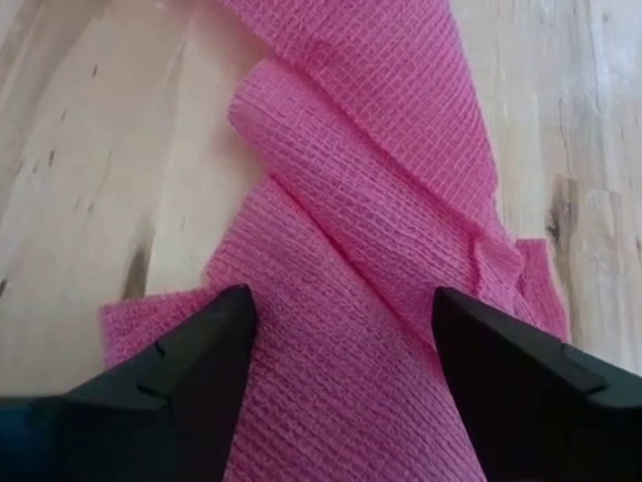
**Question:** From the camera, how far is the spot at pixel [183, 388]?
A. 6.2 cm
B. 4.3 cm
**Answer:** A. 6.2 cm

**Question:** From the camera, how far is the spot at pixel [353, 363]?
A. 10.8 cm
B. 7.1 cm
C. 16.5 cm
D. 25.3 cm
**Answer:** A. 10.8 cm

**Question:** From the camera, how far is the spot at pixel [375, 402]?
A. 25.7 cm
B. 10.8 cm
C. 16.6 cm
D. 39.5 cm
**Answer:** B. 10.8 cm

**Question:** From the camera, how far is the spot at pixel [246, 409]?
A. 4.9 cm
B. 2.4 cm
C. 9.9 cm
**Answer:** C. 9.9 cm

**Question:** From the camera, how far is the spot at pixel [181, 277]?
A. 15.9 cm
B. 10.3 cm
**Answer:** B. 10.3 cm

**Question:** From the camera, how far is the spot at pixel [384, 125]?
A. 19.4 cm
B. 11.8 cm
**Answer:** B. 11.8 cm

